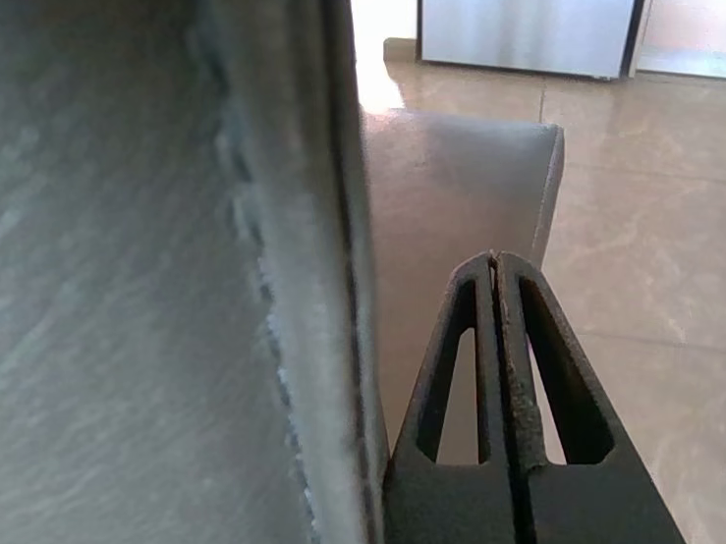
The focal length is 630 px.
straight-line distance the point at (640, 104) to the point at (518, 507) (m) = 1.98
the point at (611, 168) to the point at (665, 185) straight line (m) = 0.14
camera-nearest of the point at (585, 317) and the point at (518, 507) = point at (518, 507)
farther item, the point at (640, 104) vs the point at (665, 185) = point at (640, 104)
